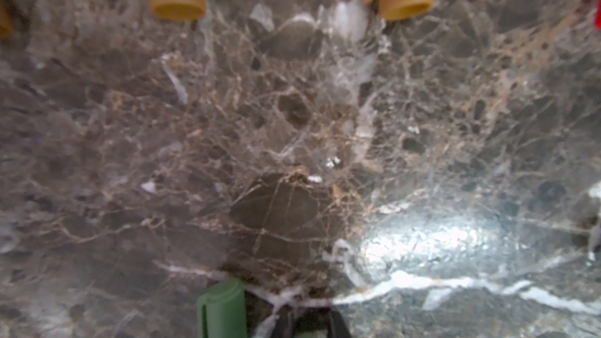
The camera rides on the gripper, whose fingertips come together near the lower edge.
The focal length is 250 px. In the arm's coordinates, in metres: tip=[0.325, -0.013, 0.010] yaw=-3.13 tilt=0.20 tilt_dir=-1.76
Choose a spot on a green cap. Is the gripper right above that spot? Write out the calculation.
Green cap: at (220, 305)
Going straight down, the gripper lands at: (307, 327)
Offset right in the image ≈ -0.029 m
Offset up in the image ≈ 0.015 m
Image right, in the arm's axes = (cos(yaw), sin(yaw)) = (cos(-3.13), sin(-3.13)) = (-1.000, -0.012)
Image up, in the arm's axes = (-sin(yaw), cos(yaw)) = (0.012, -1.000)
Move = offset right × image right + offset up × image up = -0.029 × (-1.000, -0.012) + 0.015 × (0.012, -1.000) = (0.029, -0.015) m
Target = tip + move = (0.325, -0.013) + (0.029, -0.015) = (0.354, -0.028) m
Length of the move = √(0.029² + (-0.015)²) = 0.033 m
Lined up (within 0.02 m)? 0.033 ≥ 0.02, so no
